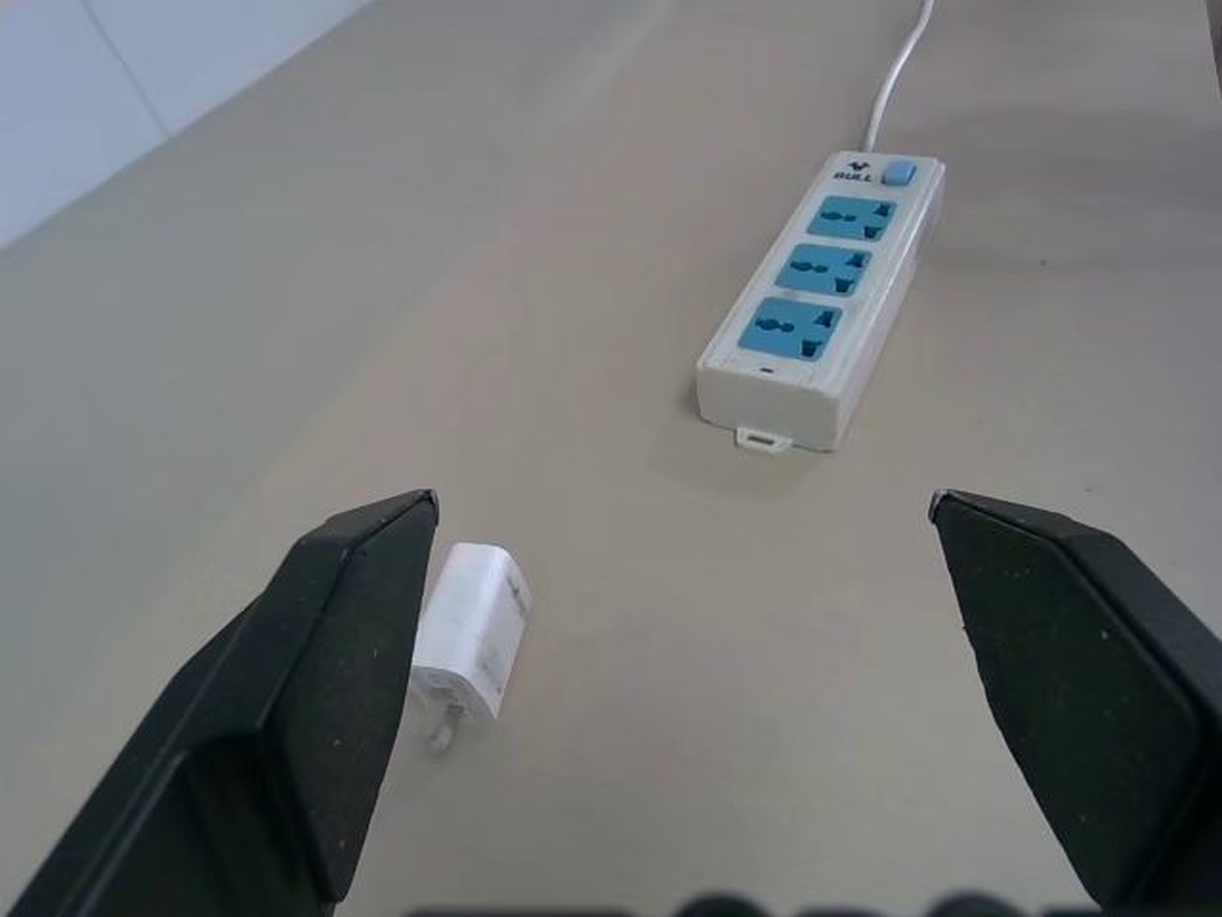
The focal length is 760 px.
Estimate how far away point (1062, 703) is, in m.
0.074
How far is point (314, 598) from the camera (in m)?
0.069
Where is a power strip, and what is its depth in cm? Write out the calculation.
Position in the image: (821, 298)
Endpoints: (760, 262), (892, 322)
Size in the image = sqrt((892 - 760)^2 + (322 - 262)^2) = 145 px
True size: about 6.3 cm
Distance from the camera = focal length * true size / size in the image = 760 * 6.3 / 145 = 33.0 cm
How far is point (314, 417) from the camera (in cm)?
37.2
